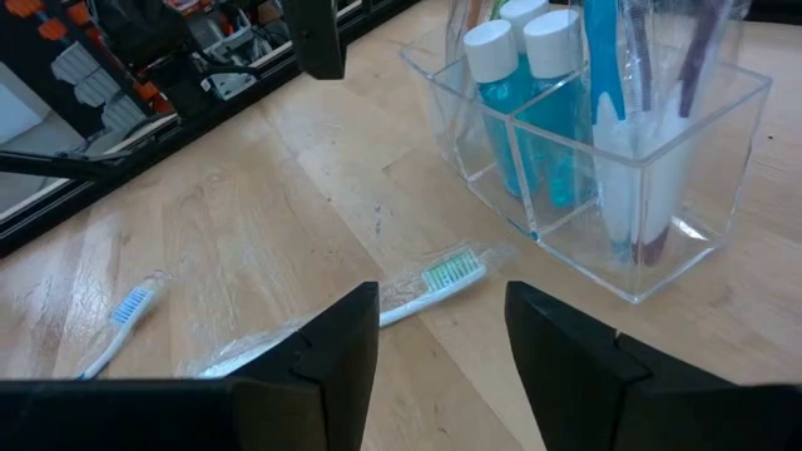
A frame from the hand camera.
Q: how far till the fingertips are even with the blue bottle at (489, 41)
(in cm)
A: 10.1 cm.
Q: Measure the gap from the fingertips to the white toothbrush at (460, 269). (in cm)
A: 10.2 cm.
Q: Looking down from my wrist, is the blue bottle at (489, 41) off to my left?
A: No.
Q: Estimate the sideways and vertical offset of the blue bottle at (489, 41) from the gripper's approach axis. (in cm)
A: Right by 2.7 cm; up by 7.0 cm.
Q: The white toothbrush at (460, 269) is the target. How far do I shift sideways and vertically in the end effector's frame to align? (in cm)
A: Right by 1.9 cm; down by 3.8 cm.
